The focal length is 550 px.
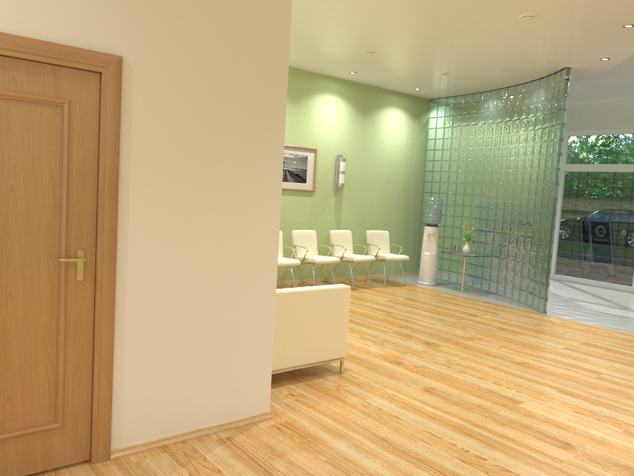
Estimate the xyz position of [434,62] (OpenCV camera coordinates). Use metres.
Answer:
(1.60, -2.40, 7.51)

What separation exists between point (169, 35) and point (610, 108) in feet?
31.9

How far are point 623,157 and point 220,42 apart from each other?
946 centimetres

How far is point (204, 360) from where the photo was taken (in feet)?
10.7

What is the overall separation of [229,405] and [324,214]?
5851 mm

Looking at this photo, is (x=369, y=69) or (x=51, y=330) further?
(x=369, y=69)

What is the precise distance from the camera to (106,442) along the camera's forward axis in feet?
9.59

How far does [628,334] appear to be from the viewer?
6.65m

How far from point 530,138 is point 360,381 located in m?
5.49

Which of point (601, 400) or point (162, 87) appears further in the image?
point (601, 400)

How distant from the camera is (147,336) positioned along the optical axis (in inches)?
119

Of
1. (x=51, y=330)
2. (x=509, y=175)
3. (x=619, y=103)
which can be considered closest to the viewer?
(x=51, y=330)

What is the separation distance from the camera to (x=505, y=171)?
8839 mm

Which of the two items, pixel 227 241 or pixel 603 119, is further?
pixel 603 119

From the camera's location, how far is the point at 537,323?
23.0 feet

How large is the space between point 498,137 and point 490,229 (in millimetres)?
1524

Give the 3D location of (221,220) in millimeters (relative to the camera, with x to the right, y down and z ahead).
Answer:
(-561, -104, 3239)

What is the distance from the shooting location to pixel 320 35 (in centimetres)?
656

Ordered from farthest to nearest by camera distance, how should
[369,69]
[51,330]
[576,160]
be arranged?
1. [576,160]
2. [369,69]
3. [51,330]

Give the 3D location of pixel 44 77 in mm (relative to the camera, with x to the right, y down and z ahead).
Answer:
(-1280, -753, 2583)

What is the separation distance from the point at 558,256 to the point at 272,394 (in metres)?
8.91

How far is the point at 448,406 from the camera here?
4000 mm

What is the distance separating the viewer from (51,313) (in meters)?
2.71
